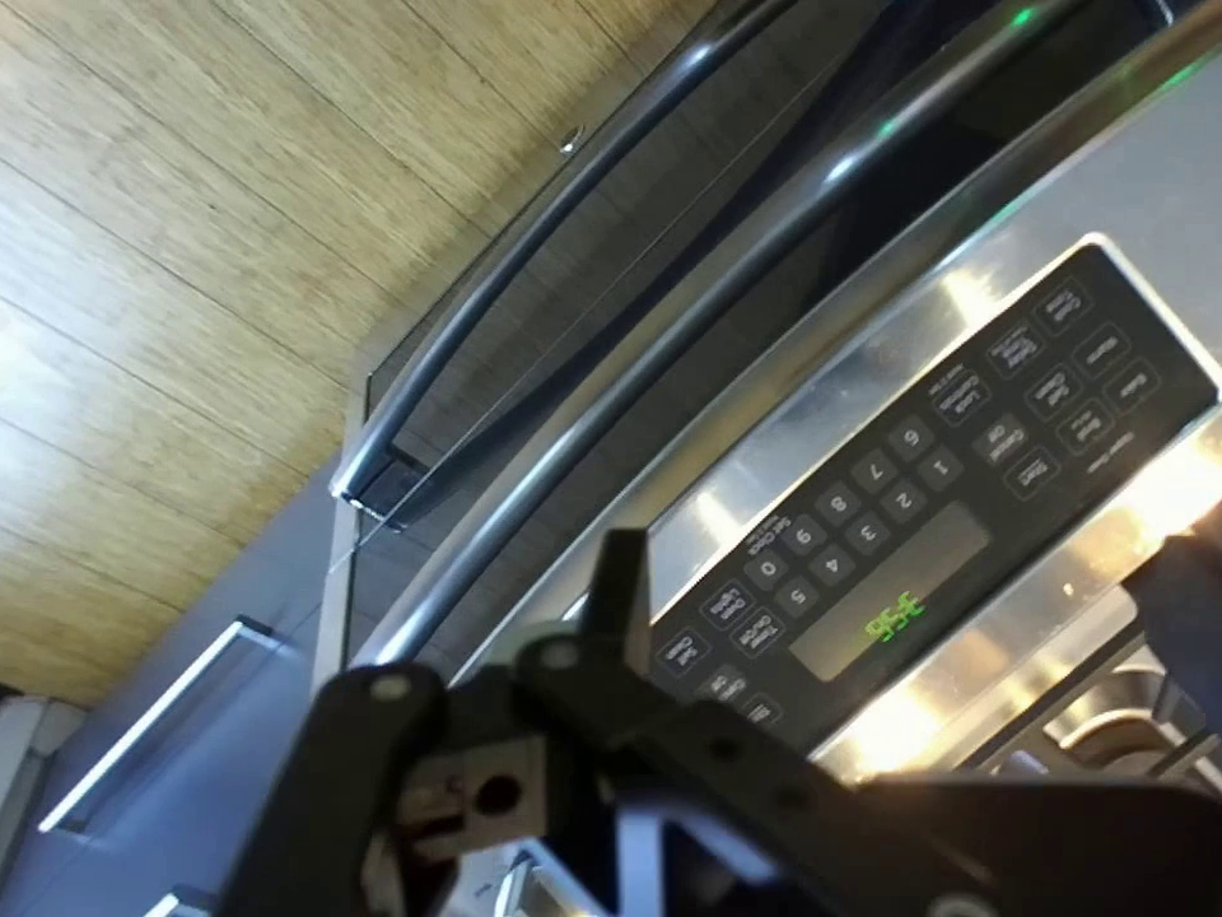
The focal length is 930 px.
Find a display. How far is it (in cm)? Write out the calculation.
Position in the image: (877, 609)
Endpoints: (810, 670), (977, 520)
Apparent size = √((977 − 810)² + (670 − 520)²) = 224 px
Actual size ≈ 9.0 cm
Distance from the camera = focal length × actual size / apparent size = 930 × 9.0 / 224 = 37.4 cm
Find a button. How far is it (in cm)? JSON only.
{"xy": [1002, 441], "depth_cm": 35.5}
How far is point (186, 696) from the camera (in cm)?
103.7
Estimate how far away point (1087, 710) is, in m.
0.51
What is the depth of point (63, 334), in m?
1.08
